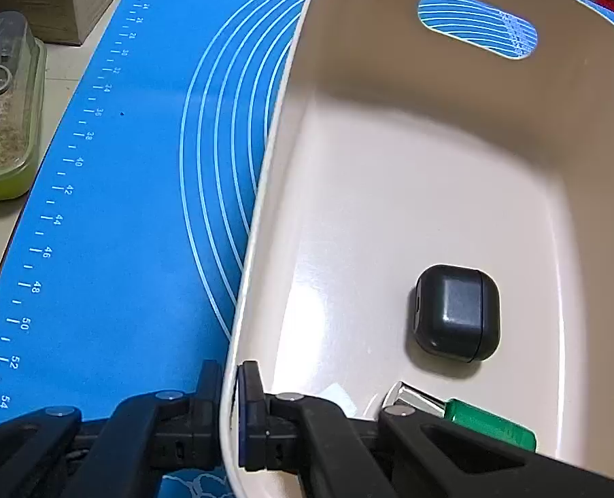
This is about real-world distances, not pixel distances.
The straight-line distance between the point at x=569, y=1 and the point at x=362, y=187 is 18 centimeters.
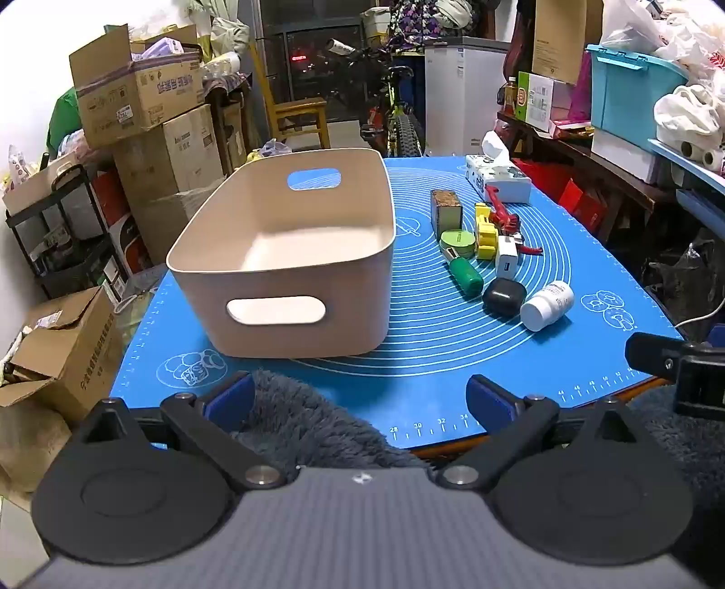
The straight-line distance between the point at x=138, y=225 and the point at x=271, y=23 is 237 centimeters.
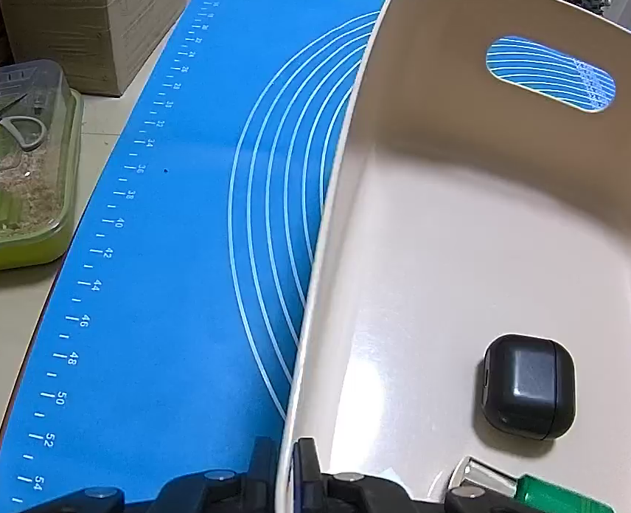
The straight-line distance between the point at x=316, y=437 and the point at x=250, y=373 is 4 centimeters.
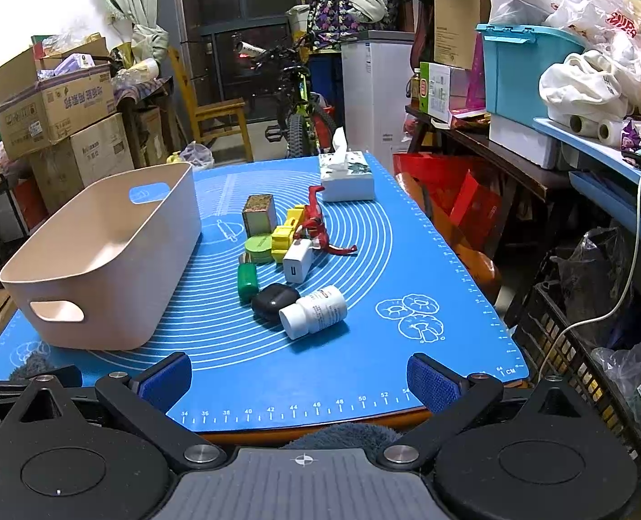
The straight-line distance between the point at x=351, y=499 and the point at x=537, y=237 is 104 centimeters.
